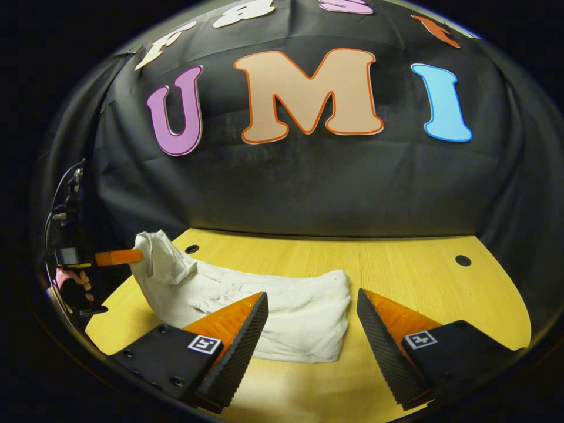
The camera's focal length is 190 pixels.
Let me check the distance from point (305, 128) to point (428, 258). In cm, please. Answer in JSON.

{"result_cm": 51.6}

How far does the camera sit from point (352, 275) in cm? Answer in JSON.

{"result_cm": 41.4}

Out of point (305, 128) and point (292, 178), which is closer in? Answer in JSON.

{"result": "point (305, 128)"}

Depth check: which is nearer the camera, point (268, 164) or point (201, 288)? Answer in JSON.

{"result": "point (201, 288)"}

